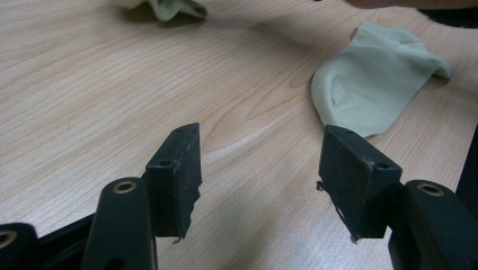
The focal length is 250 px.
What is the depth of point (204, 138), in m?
0.146
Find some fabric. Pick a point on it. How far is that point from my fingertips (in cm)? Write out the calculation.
Where the fingertips would meet: at (259, 151), depth ≈ 11.4 cm
Fabric: at (368, 81), depth ≈ 20.2 cm
Ahead = object depth - fingertip depth = 20.2 - 11.4 = 8.8 cm
Right of the fingertips ≈ 9.7 cm
Down from the fingertips ≈ -5.2 cm
Total distance = sqrt(ahead^2 + right^2 + down^2) = sqrt(8.8^2 + 9.7^2 + (-5.2)^2) = 14.1 cm
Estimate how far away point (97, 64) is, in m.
0.169
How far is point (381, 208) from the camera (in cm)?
7.2
